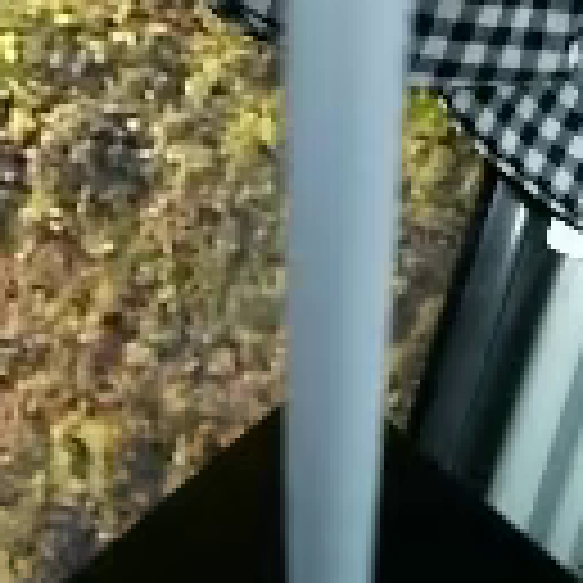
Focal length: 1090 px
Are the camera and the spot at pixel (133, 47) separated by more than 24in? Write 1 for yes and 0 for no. 0
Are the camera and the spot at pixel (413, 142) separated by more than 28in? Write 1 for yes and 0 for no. 0
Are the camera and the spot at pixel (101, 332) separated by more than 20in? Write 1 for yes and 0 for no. 0
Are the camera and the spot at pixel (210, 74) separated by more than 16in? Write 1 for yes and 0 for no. 0
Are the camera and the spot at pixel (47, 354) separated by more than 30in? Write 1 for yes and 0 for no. 0
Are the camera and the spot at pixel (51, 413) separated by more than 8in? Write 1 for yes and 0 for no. 1
